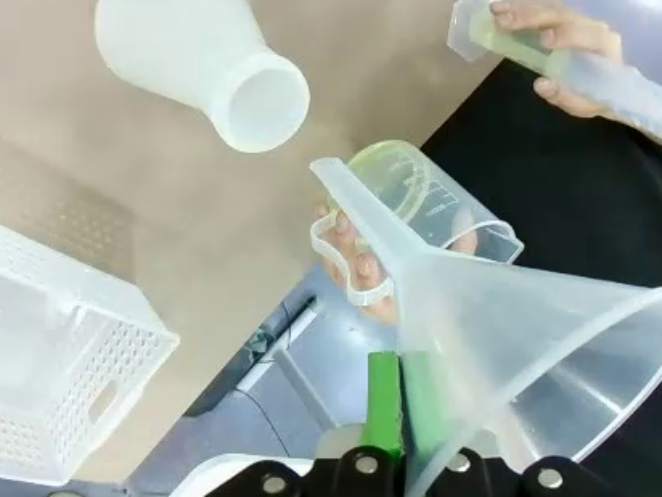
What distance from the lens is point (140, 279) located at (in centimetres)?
50.3

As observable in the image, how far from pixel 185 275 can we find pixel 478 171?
0.307 meters

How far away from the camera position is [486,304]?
0.133 meters

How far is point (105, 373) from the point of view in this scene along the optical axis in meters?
0.500

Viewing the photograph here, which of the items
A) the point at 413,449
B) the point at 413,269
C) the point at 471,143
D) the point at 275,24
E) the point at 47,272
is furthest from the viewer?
the point at 471,143

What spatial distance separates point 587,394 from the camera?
0.154 metres

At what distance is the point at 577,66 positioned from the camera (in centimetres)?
40.7

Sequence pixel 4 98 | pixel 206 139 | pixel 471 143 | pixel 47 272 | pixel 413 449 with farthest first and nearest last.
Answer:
pixel 471 143 → pixel 206 139 → pixel 47 272 → pixel 4 98 → pixel 413 449

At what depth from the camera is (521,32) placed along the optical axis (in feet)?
1.443

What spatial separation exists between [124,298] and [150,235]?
5.9cm

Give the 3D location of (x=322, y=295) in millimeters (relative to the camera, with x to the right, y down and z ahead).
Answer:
(-37, 189, 2371)

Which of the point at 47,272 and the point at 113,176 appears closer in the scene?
the point at 47,272

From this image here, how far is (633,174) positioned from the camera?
483mm

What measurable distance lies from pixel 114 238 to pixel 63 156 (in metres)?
0.092

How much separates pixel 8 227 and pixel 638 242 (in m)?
0.522

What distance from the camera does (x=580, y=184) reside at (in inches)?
20.21

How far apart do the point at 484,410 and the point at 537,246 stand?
44.7 centimetres

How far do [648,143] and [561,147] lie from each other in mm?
86

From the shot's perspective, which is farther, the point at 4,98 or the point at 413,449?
the point at 4,98

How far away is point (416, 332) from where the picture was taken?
14.7cm

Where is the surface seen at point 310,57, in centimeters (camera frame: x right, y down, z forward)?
(-1.8, -15.6, 46.0)

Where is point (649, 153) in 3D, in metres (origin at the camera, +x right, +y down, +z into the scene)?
(0.294, -0.088, 0.481)

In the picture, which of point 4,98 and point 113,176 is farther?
point 113,176
